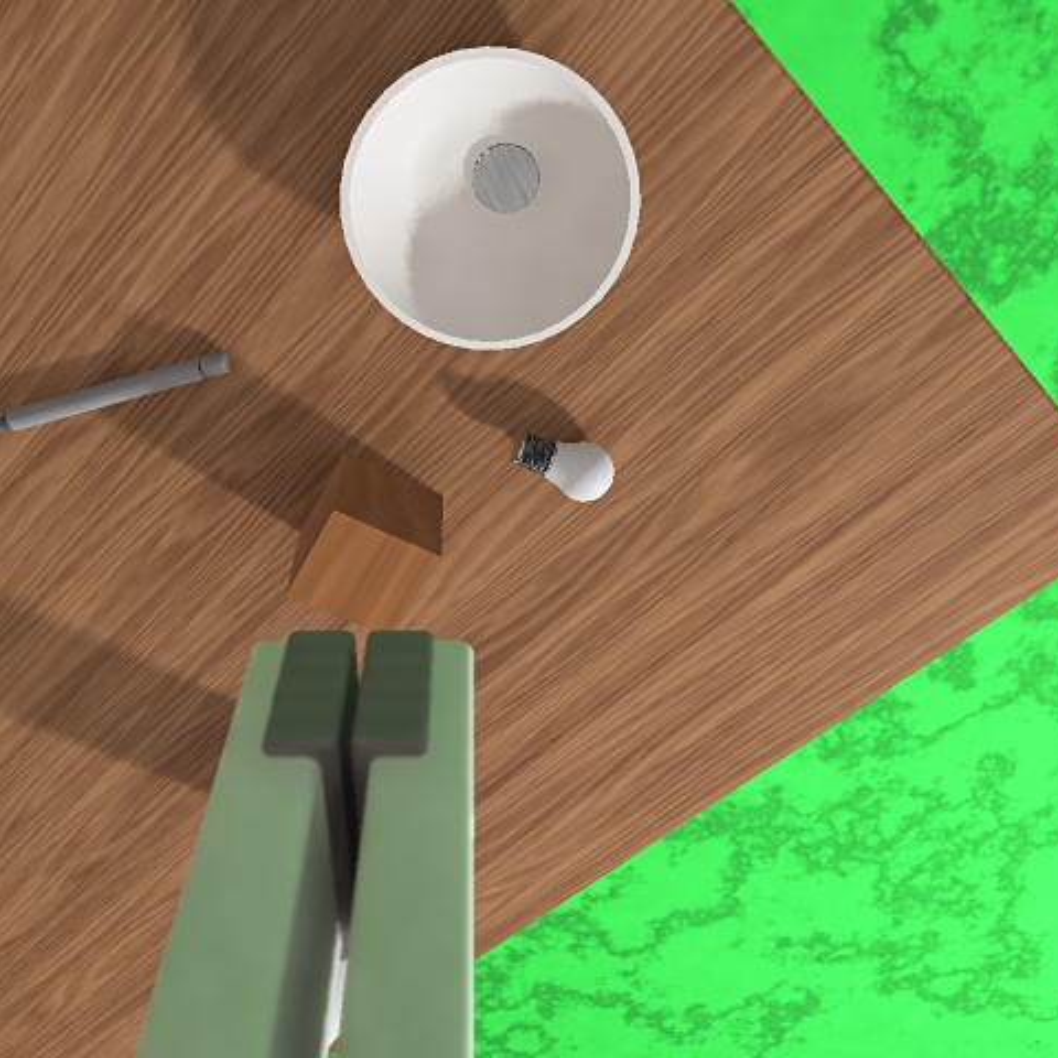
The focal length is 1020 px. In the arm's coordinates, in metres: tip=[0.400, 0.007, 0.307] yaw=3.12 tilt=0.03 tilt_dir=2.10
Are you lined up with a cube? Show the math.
Cube: pixel (366, 545)
Where the gripper would land: (430, 110)
Error right in the image ≈ -0.027 m
Error up in the image ≈ -0.145 m
Image right, in the arm's axes = (cos(yaw), sin(yaw)) = (cos(3.12), sin(3.12)) = (-1.000, 0.022)
Image up, in the arm's axes = (-sin(yaw), cos(yaw)) = (-0.022, -1.000)
Move = error right · image right + error up · image up = -0.027 · (-1.000, 0.022) + (-0.145) · (-0.022, -1.000) = (0.030, 0.144) m
Goal = tip + move = (0.400, 0.007) + (0.030, 0.144) = (0.430, 0.151) m
Length of the move = √(0.030² + 0.144²) = 0.147 m
Lined up (within 0.02 m)? 0.147 ≥ 0.02, so no
